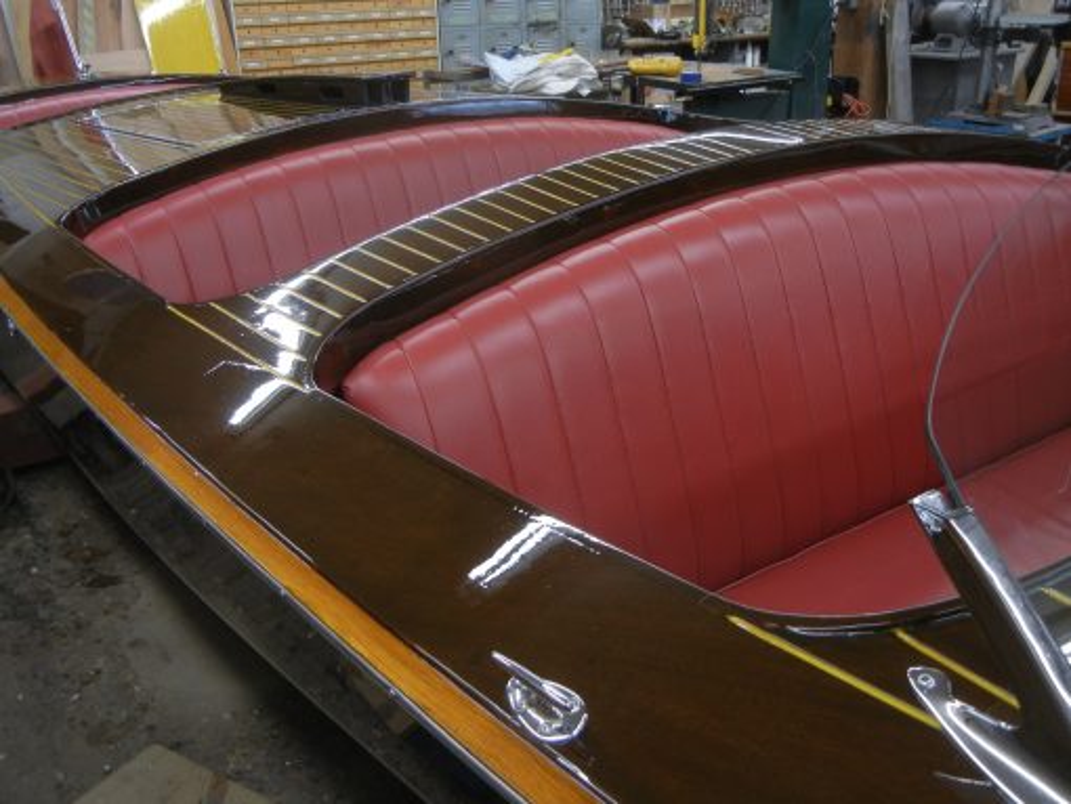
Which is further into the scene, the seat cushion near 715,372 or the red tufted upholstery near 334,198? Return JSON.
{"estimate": "red tufted upholstery"}
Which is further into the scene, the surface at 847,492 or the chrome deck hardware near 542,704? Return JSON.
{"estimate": "surface at 847,492"}
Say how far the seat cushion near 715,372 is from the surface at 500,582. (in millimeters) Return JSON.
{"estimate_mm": 710}
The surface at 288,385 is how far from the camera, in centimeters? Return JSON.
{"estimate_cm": 170.9}
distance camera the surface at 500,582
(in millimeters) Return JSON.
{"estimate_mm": 1397}
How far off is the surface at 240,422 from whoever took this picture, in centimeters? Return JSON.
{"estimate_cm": 166.2}
